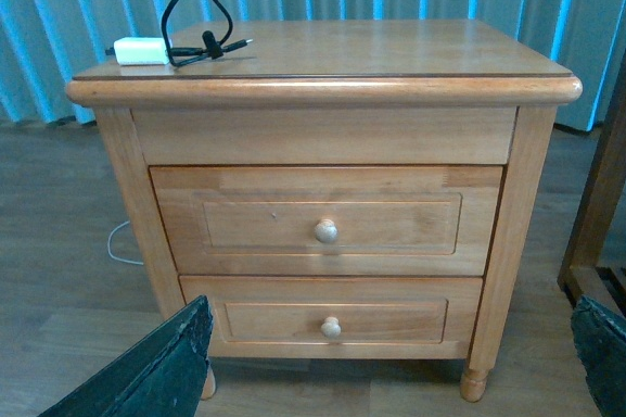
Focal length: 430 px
How much reach is still needed along the approach axis to get level with the charger at x=141, y=49? Estimated 14.6in.
Distance, please: fingertips to the shut drawer at x=326, y=222. Around 14.7in to the shut drawer at x=326, y=222.
So is the charger at x=141, y=49 left of the fingers, or right of them? Left, I think.
